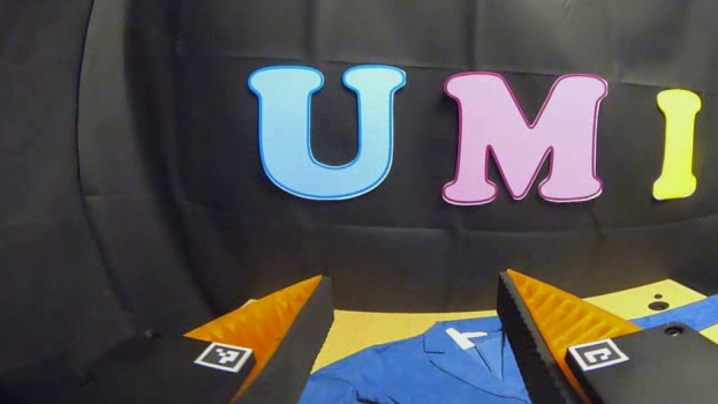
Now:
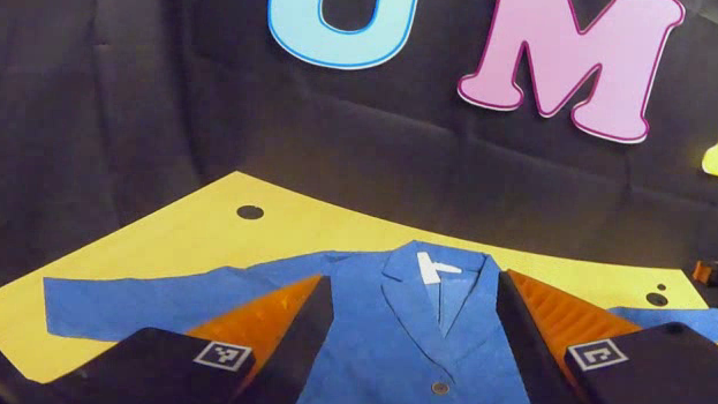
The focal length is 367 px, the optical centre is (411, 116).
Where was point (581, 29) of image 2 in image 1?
[530, 123]
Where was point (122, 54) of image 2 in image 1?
[116, 200]
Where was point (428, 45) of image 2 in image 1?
[409, 164]
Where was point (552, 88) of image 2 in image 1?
[518, 175]
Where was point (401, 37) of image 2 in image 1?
[386, 164]
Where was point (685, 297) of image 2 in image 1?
[682, 297]
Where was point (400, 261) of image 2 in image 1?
[435, 339]
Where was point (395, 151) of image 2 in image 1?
[401, 255]
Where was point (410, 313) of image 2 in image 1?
[465, 372]
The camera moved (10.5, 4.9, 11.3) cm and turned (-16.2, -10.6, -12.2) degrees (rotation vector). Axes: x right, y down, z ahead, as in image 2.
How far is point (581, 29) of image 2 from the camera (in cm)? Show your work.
Same point in image 1: (530, 123)
Lens distortion: too large to triangulate
Depth by eye ≈ 55.6 cm
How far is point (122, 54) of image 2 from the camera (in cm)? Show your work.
Same point in image 1: (116, 200)
Lens distortion: too large to triangulate
Depth by eye ≈ 65.9 cm
